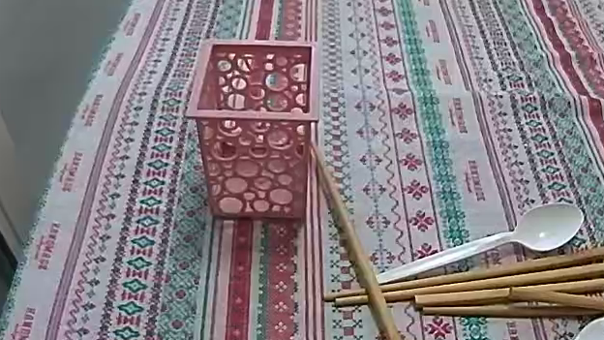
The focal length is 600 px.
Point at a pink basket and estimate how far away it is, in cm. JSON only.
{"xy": [257, 91], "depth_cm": 41.5}
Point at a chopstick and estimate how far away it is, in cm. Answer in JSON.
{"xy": [365, 270], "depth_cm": 37.6}
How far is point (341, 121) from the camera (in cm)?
48.7
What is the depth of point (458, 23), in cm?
60.0
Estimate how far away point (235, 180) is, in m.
0.390
